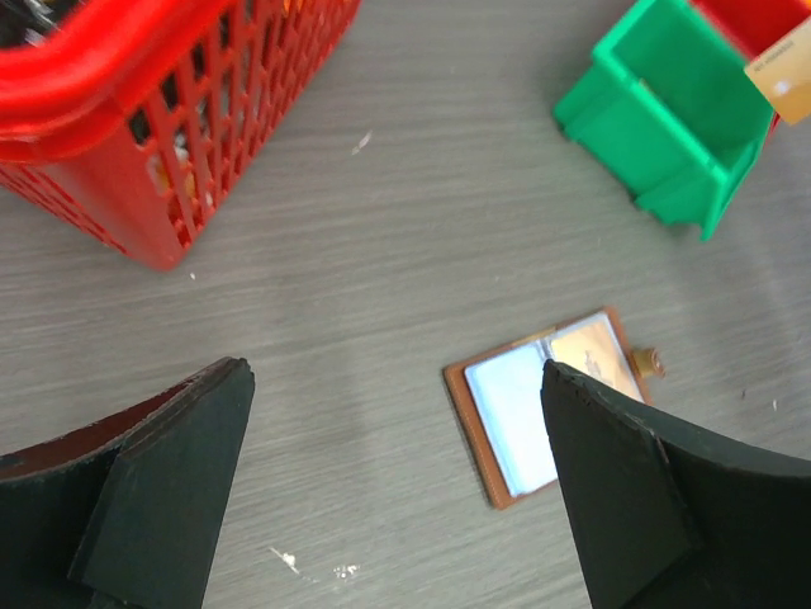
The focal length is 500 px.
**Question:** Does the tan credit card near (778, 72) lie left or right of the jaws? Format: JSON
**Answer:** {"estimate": "right"}

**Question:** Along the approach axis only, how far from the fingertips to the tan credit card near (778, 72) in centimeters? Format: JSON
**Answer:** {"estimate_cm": 26.6}

